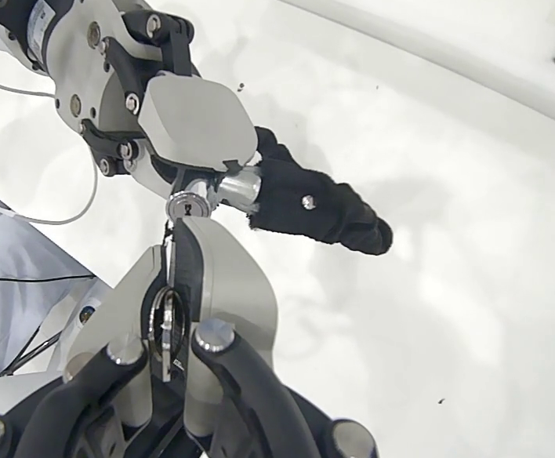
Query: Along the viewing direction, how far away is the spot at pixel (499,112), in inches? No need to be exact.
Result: 14 in.
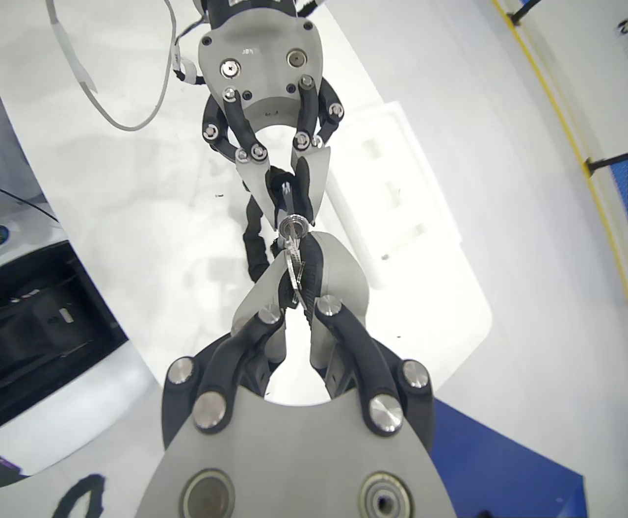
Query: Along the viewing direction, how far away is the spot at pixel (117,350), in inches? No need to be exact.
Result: 21 in.
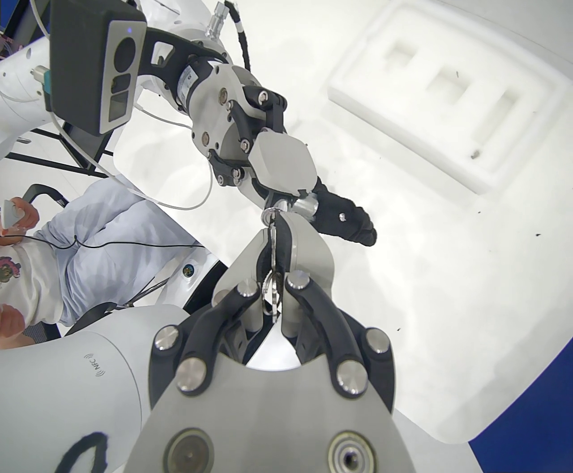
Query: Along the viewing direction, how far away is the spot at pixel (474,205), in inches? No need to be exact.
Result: 13 in.
